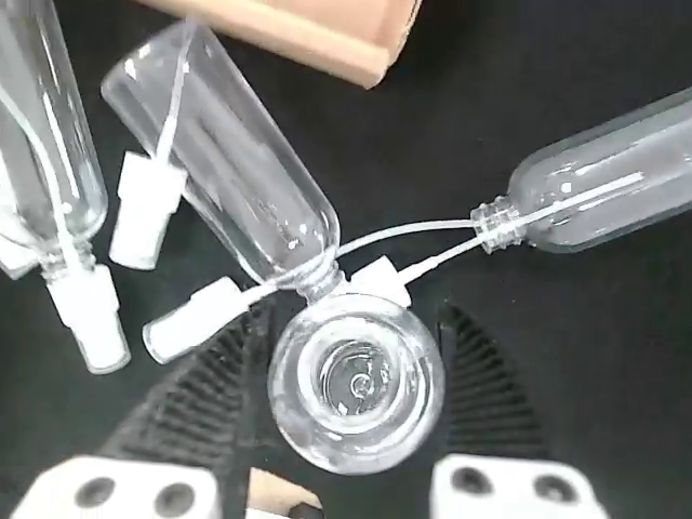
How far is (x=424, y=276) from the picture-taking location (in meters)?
0.217

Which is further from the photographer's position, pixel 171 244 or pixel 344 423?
pixel 171 244

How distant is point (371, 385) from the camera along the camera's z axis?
114 mm

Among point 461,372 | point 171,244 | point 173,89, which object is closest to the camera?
point 461,372

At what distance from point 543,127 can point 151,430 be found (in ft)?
0.597

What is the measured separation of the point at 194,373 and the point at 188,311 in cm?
10.7

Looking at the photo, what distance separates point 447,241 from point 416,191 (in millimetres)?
26

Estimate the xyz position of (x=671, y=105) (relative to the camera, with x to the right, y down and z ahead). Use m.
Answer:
(0.128, -0.057, 0.190)

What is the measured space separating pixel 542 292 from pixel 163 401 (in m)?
0.176

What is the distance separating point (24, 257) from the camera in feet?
0.670

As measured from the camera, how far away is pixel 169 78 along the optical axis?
172 mm

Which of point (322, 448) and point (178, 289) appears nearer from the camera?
point (322, 448)

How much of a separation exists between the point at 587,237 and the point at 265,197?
125 millimetres

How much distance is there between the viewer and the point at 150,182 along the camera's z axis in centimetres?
19.1

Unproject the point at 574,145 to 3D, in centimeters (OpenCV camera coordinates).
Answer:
(9.1, -4.2, 19.1)

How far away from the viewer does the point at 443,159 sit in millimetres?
204

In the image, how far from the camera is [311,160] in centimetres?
20.3

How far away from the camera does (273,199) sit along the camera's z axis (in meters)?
0.188

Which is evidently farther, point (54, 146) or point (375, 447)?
point (54, 146)

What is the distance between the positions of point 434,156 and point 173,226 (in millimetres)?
114

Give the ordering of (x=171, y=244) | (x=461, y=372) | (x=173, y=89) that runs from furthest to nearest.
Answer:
(x=171, y=244) → (x=173, y=89) → (x=461, y=372)

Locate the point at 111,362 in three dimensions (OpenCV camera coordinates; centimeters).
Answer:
(-10.1, 4.8, 21.7)

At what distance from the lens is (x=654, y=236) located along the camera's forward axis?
0.700 feet
